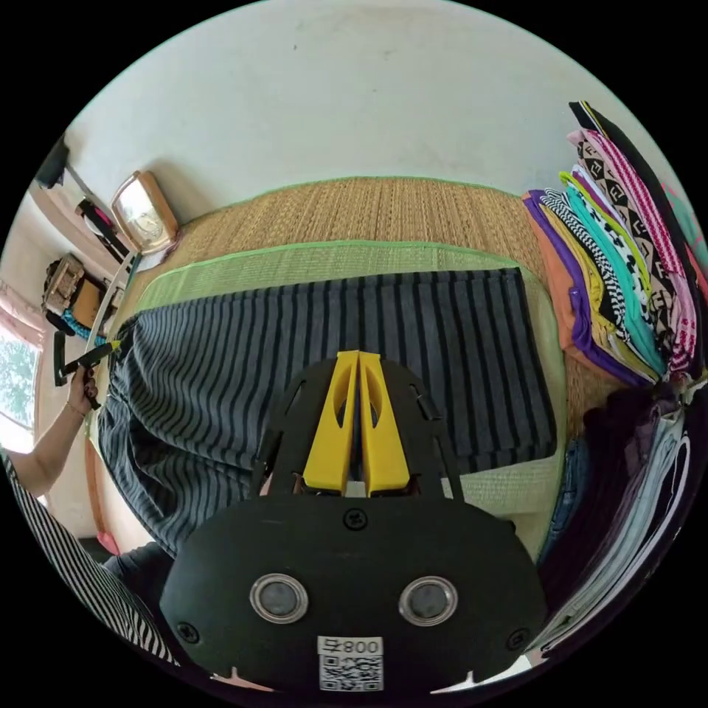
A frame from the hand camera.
Does the point at (473, 416) sit beyond the 20 inches mark from the camera?
no
Give me the depth of the point at (507, 344). (Unit: inches)
8.6 inches
depth of the point at (399, 234)
(Unit: inches)
12.0 inches
Is the point at (245, 259) set back farther from the camera than the point at (294, 329)?
yes
What's the depth to the point at (271, 252), in inches?
13.5 inches
